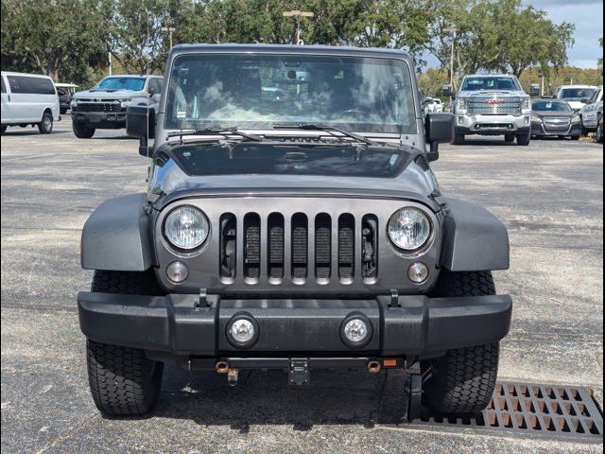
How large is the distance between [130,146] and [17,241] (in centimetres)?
1355

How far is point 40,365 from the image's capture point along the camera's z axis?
4918 millimetres

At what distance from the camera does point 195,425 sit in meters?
4.14

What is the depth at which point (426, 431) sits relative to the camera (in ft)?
13.5

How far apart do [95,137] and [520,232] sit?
737 inches

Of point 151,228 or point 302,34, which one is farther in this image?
point 302,34

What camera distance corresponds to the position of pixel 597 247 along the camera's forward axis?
875 centimetres

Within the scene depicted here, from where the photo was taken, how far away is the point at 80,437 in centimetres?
397

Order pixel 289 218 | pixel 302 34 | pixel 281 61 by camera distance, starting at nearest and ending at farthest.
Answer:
pixel 289 218 < pixel 281 61 < pixel 302 34

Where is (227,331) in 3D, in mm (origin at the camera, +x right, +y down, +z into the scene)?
(-292, 406, 3473)

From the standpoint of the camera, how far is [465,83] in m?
24.7

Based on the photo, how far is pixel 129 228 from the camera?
148 inches

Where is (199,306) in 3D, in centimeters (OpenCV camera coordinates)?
(-41, 32, 353)

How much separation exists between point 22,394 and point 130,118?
180 cm

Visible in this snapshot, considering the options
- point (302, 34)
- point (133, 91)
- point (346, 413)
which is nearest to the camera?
point (346, 413)

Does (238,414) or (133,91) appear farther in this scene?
(133,91)

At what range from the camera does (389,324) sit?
3508 millimetres

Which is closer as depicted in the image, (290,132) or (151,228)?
(151,228)

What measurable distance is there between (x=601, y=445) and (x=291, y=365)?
1.50 metres

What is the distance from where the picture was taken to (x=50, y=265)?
7523mm

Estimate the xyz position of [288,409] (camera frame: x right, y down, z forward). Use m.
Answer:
(-0.07, 0.89, 4.37)

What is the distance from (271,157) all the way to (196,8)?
5724 cm

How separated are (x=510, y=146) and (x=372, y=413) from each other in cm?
2057
